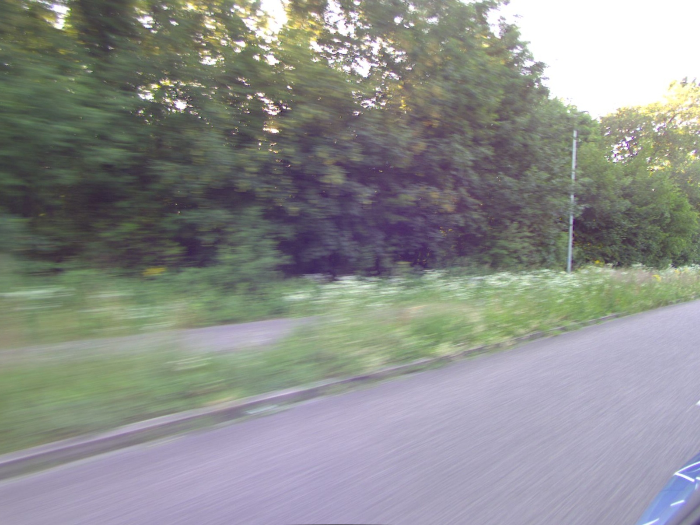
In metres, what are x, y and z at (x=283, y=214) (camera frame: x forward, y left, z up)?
(12.91, 2.01, 1.37)

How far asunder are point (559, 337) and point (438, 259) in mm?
9194

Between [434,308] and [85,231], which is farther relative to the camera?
[85,231]

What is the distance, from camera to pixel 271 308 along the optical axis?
10119mm

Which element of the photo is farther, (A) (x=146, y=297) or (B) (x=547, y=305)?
(B) (x=547, y=305)

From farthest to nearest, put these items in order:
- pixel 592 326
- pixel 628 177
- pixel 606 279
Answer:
pixel 628 177
pixel 606 279
pixel 592 326

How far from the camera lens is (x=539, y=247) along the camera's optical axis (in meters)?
23.0

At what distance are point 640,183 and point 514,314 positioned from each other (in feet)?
89.8

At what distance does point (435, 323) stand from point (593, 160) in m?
25.4

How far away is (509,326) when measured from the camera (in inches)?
329

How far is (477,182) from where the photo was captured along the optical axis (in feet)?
54.7

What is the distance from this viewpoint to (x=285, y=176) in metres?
13.0

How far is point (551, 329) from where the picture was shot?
29.5 feet

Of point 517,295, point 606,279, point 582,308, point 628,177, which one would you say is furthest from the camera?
point 628,177

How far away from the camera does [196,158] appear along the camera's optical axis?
36.1 feet

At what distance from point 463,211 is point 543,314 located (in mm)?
8297

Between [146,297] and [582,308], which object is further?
[582,308]

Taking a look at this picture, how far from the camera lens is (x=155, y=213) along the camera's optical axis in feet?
38.9

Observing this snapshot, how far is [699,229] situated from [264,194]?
44.4 meters

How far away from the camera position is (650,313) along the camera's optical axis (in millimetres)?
12059

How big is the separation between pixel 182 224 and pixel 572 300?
10386 millimetres

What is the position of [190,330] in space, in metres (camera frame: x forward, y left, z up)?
(8.00, 2.97, -1.22)

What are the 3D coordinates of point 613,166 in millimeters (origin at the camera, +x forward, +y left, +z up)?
(31142, -18627, 6531)
